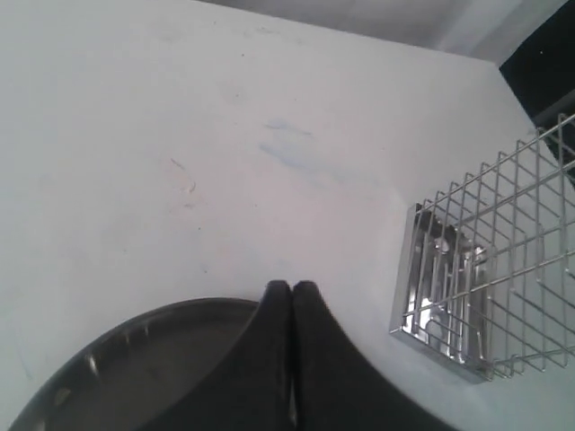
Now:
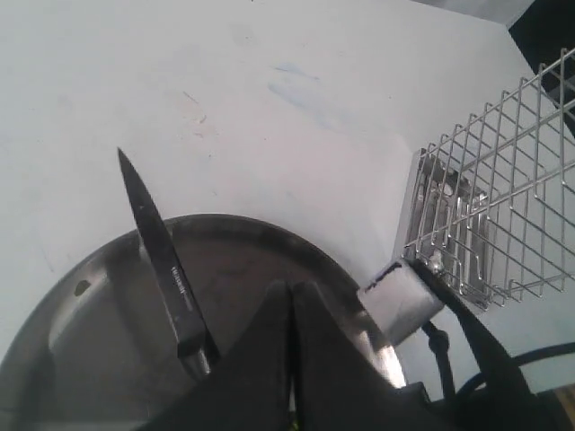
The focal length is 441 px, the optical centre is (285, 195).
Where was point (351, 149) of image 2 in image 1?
[346, 209]
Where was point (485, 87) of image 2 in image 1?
[478, 131]
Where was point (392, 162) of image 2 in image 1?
[387, 221]
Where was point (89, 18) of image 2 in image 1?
[74, 85]
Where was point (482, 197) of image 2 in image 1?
[478, 250]
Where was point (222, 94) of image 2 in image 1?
[212, 159]
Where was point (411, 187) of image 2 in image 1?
[408, 247]
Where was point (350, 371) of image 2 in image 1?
on the gripper
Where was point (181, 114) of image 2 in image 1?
[170, 185]
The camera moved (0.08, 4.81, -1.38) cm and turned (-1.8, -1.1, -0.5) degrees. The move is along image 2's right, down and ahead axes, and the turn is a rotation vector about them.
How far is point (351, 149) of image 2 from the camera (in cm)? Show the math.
In image 1: (346, 209)
Lens distortion: small
Corrected for the turn = (346, 209) rotated by (1.8, 1.1, 0.5) degrees = (355, 196)
Disparity in y = 196 - 149 = 47 px
Pixels from centre = 196 - 195 = 1 px
Depth = (focal length × move down - pixels from centre × move ahead) / disparity = (441 × 4.81 - 1 × (-1.38)) / 47 = (2121.21 - (-1.38)) / 47 = 2122.59 / 47 = 45.2 cm
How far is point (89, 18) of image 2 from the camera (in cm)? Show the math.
In image 1: (74, 85)
Lens distortion: small
Corrected for the turn = (74, 85) rotated by (1.8, 1.1, 0.5) degrees = (84, 69)
Disparity in y = 69 - 18 = 51 px
Pixels from centre = 69 - 195 = -126 px
Depth = (focal length × move down - pixels from centre × move ahead) / disparity = (441 × 4.81 - (-126) × (-1.38)) / 51 = (2121.21 - 173.88) / 51 = 1947.33 / 51 = 38.2 cm
